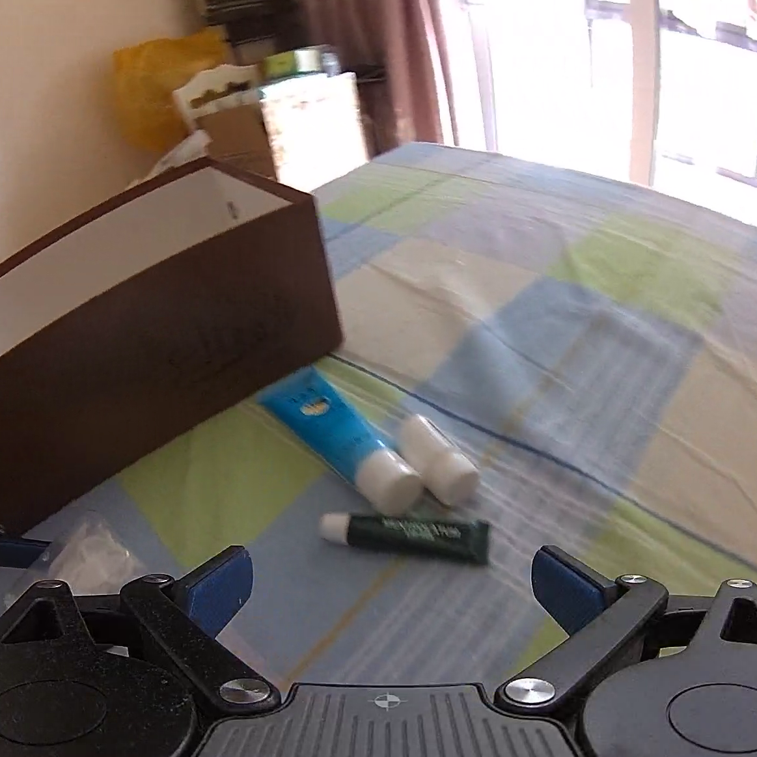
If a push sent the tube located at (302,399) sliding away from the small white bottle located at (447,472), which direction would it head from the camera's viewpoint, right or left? Left.
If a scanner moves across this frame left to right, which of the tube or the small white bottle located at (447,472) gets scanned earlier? The tube.
